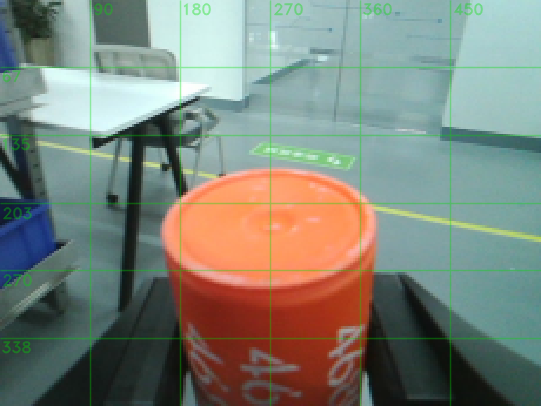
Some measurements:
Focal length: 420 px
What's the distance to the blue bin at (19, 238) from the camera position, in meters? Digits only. 1.18
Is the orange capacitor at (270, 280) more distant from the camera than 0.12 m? Nope
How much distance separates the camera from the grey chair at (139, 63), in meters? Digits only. 1.86
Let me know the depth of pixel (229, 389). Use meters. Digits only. 0.08
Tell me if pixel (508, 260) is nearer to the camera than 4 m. Yep
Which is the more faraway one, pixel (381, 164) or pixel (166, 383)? pixel (381, 164)
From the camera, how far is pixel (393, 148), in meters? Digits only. 3.19
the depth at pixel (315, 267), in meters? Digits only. 0.07
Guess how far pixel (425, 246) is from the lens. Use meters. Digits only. 2.00
